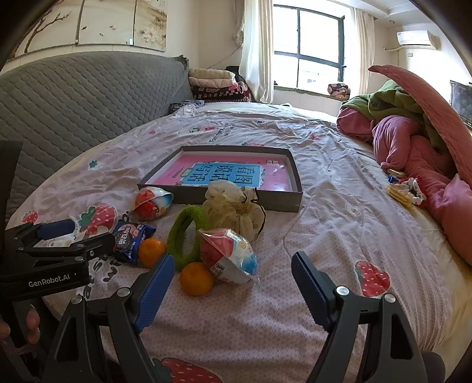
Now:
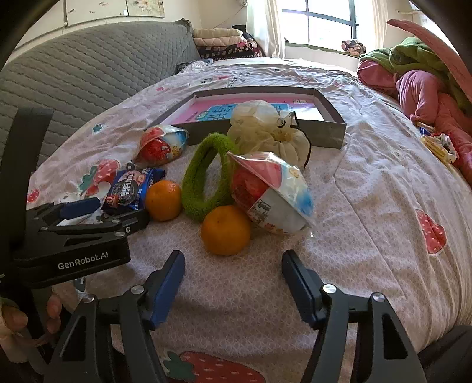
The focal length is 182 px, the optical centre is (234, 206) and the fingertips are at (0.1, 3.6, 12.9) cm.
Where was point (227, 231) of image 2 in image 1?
[197, 280]
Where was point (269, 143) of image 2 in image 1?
[232, 216]
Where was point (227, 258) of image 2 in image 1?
[196, 297]
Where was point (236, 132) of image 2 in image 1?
[209, 204]
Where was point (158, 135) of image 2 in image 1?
[150, 198]
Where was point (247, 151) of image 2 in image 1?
[215, 223]
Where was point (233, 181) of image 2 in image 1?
[202, 249]
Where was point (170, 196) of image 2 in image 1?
[158, 251]
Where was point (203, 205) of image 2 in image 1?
[182, 260]
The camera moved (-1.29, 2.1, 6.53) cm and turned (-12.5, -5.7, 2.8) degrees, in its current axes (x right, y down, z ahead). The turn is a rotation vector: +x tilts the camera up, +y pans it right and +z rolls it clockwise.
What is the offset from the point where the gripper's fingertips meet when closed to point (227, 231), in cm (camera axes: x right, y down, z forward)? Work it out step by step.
Same point in image 1: (197, 280)
Lens distortion: small
With the camera's turn undone = (197, 280) rotated by (12.5, 5.7, -2.8) degrees = (220, 237)
Shift in x = 220 − 227 = -7 px, too small to triangulate
Depth by eye ≈ 12.2 cm
Right of the camera = (x − centre x) × depth / focal length = (227 − 234) × 12.2 / 182 = -0.5 cm
Down from the camera = (y − centre y) × depth / focal length = (231 − 206) × 12.2 / 182 = 1.7 cm
From the fingertips = (right, down, depth) − fingertips = (-0.5, 1.7, 12.2) − (0.1, 3.6, 12.9) = (-0.6, -1.9, -0.7) cm
Would closing now pinch that exact spot? no
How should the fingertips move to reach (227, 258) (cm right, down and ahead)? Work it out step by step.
Same point in image 1: (196, 297)
Lens distortion: too large to triangulate
Depth by eye ≈ 12.9 cm
Right of the camera = (x − centre x) × depth / focal length = (227 − 234) × 12.9 / 182 = -0.5 cm
Down from the camera = (y − centre y) × depth / focal length = (258 − 206) × 12.9 / 182 = 3.7 cm
From the fingertips = (right, down, depth) − fingertips = (-0.5, 3.7, 12.9) − (0.1, 3.6, 12.9) = (-0.6, 0.1, 0.0) cm
Would closing now pinch that exact spot? yes
